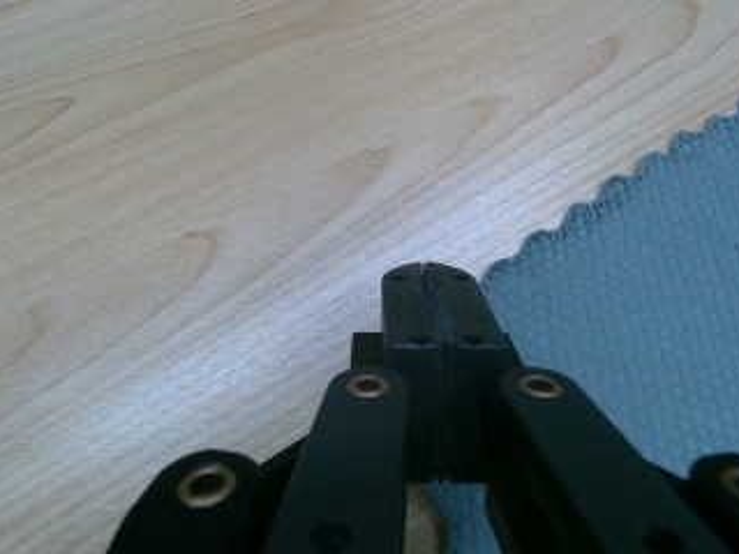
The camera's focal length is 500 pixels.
**Question:** Looking at this photo, what's the depth of the spot at pixel x=643, y=322?
**Answer:** The spot at pixel x=643, y=322 sits about 115 millimeters away.

**Question:** quick q: the spot at pixel x=135, y=165 under 200 millimeters from the cam? (Y/N)
**Answer:** Y

**Question:** Report the depth value at the spot at pixel x=366, y=174.
**Answer:** Roughly 132 millimeters.

**Question:** quick q: the spot at pixel x=56, y=395 under 250 millimeters from the cam? (Y/N)
**Answer:** Y

**Question:** The spot at pixel x=437, y=315 — depth?
**Answer:** Somewhere near 85 millimeters.

**Question:** Checking: how far is the spot at pixel x=670, y=238 from my camera right now?
**Answer:** Around 124 millimeters.

